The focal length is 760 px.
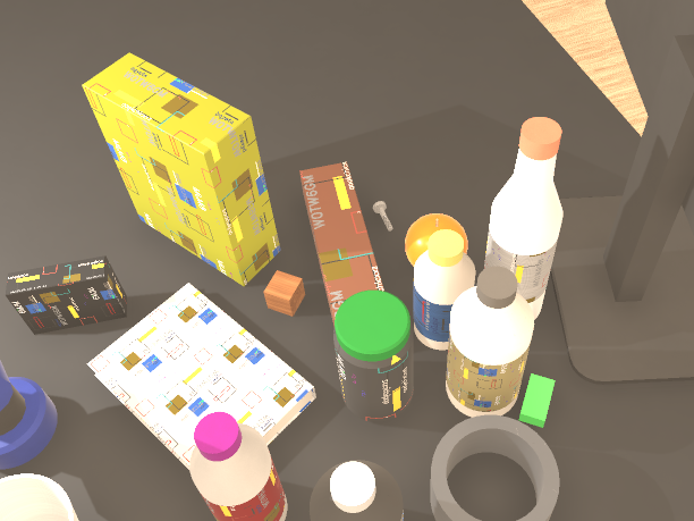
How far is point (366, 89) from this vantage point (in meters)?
0.948

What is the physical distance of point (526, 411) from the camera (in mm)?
658

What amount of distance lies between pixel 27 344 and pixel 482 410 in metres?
0.440

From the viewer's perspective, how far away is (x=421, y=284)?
0.651 metres

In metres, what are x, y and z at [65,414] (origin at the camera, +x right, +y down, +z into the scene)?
(-0.255, 0.139, 0.705)

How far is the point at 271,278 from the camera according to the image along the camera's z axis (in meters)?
0.780

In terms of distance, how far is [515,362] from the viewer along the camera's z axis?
1.966ft

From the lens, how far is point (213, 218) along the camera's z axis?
0.704 m

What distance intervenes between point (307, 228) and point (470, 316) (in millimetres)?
283

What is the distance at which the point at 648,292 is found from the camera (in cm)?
72.6

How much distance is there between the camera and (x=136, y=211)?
848mm

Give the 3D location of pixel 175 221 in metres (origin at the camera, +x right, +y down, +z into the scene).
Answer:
(-0.174, -0.039, 0.775)

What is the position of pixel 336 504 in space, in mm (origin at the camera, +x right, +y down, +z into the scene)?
(-7, 162, 510)

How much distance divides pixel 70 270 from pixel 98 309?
0.165 feet

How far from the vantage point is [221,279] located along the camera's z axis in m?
0.784
